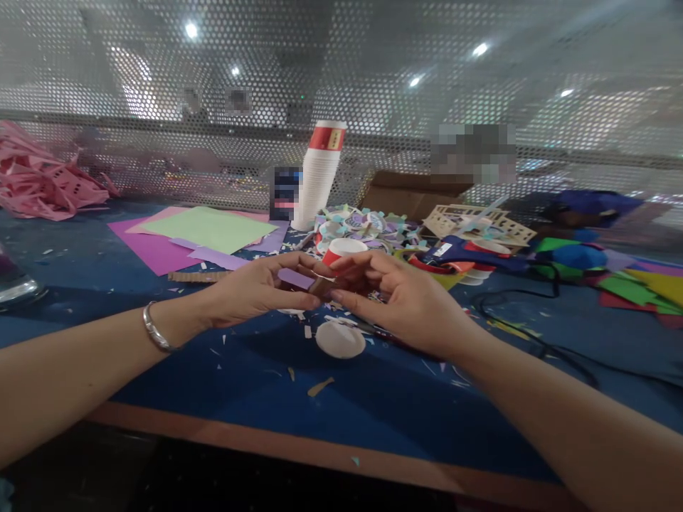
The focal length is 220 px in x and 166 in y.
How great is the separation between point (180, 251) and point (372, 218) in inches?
14.91

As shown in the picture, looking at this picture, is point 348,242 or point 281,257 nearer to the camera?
point 281,257

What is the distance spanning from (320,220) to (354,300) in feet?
1.058

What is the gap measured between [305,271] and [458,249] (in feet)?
0.840

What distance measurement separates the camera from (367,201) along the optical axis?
1.977 feet

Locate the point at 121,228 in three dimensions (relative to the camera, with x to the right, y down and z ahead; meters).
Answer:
(-0.475, -0.081, 0.374)

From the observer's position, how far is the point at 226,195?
26.50 inches

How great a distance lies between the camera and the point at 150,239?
36.4 centimetres

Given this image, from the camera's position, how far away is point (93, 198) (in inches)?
16.46

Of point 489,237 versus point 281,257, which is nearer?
point 281,257

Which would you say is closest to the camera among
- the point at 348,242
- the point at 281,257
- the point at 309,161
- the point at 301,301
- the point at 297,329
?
the point at 301,301

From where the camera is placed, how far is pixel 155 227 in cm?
40.8

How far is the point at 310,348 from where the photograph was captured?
0.848 feet

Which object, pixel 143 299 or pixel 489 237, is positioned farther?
pixel 489 237

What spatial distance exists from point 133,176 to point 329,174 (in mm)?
802

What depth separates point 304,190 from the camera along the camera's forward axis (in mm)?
485

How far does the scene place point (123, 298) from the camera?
0.768 feet

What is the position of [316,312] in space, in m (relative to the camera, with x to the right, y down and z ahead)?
(-0.035, 0.104, 0.312)

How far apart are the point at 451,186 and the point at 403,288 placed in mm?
494

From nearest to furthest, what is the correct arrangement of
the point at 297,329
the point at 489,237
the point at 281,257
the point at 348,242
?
the point at 281,257
the point at 297,329
the point at 348,242
the point at 489,237

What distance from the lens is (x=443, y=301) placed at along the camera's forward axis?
0.207m

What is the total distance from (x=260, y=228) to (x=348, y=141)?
38.5 cm

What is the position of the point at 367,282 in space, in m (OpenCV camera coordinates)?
(0.025, 0.038, 0.262)
